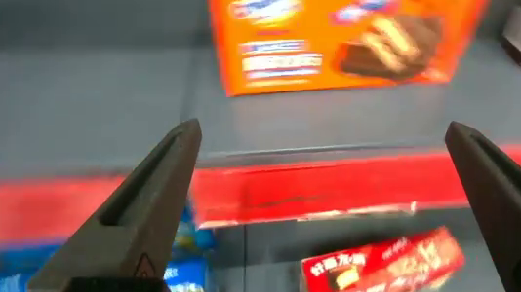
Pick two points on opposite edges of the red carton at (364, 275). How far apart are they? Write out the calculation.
True size ≈ 23.4 cm
Opposite edges: (302, 290), (461, 253)
Size in the image = √((461 − 302)² + (290 − 253)²) = 163 px
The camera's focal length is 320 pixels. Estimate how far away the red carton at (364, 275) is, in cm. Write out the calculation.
Depth = focal length × true size ÷ size in the image = 320 × 23.4 ÷ 163 = 45.9 cm
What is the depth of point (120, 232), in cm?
7.2
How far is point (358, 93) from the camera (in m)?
0.251
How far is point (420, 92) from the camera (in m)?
0.254
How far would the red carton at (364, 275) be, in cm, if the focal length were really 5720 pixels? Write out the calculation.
Depth = focal length × true size ÷ size in the image = 5720 × 23.4 ÷ 163 = 821.2 cm
